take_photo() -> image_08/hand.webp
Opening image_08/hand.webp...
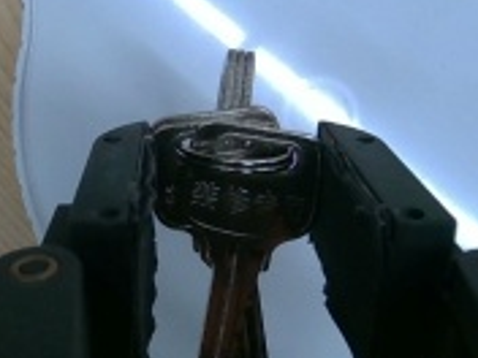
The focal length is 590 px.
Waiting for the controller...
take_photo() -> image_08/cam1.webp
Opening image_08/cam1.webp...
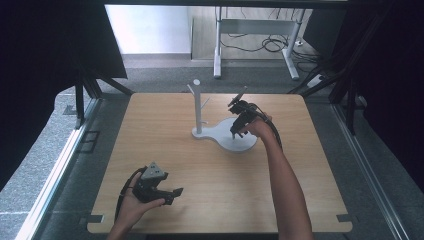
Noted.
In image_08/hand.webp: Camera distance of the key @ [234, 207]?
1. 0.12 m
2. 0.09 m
2
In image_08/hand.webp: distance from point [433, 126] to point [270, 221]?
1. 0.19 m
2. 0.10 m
2
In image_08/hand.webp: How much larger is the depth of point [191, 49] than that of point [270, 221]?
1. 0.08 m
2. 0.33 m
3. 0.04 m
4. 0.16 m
1
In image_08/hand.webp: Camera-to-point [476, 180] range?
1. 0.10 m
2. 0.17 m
2
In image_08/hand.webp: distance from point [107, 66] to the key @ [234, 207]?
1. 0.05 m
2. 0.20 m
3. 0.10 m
3
